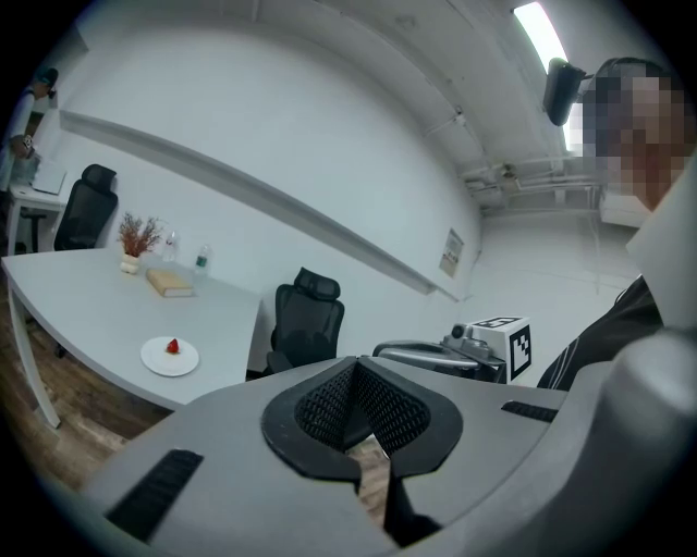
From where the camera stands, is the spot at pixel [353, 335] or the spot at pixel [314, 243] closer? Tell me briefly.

That's the spot at pixel [314, 243].

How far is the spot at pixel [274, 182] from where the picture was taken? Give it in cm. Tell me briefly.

93 cm from the camera.

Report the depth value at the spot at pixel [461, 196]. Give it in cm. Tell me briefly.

Maybe 188 cm.

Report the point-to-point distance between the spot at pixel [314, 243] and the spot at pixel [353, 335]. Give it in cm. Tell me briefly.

It's about 96 cm.

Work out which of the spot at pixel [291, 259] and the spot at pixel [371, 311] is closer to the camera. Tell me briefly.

Pretty sure it's the spot at pixel [291, 259].

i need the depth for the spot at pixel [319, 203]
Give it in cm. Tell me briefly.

Approximately 109 cm.

